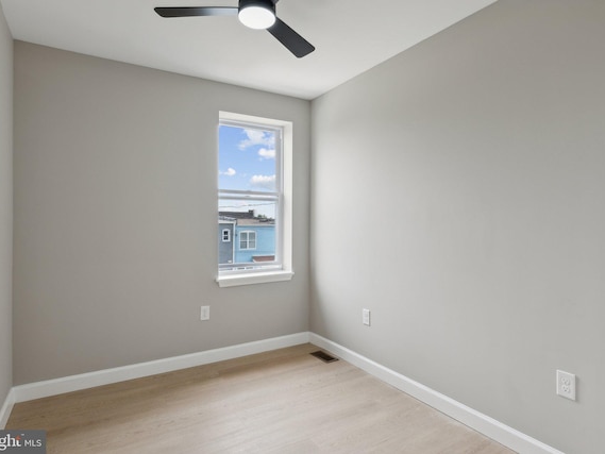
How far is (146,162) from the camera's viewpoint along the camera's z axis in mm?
2976

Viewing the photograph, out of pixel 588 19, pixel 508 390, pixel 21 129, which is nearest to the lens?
pixel 588 19

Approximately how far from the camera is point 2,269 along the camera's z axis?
7.42 feet

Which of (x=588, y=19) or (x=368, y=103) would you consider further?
(x=368, y=103)

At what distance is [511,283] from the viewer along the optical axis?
199 centimetres

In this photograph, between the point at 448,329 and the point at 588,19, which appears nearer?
the point at 588,19

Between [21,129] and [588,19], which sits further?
[21,129]

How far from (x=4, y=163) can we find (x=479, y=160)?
2885mm

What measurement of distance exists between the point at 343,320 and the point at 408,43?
2.29 meters

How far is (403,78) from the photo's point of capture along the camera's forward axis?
105 inches

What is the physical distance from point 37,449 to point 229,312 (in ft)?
5.37

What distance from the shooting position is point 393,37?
2439 mm

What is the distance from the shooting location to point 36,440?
6.64ft

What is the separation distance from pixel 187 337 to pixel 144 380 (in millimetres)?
443

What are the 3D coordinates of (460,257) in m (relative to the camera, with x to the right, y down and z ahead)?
(0.99, 0.19, 2.26)

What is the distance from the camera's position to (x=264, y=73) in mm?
3081

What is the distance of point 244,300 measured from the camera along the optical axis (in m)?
3.42

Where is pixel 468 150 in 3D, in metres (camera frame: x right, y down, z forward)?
(1.02, -0.47, 2.22)

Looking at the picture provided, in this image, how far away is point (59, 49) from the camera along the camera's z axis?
2667 mm

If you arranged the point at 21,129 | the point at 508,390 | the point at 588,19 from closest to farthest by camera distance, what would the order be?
1. the point at 588,19
2. the point at 508,390
3. the point at 21,129

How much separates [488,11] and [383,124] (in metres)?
1.00

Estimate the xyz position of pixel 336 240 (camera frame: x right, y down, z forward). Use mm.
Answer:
(318, 129, 3403)

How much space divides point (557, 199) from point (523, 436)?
1.26 meters
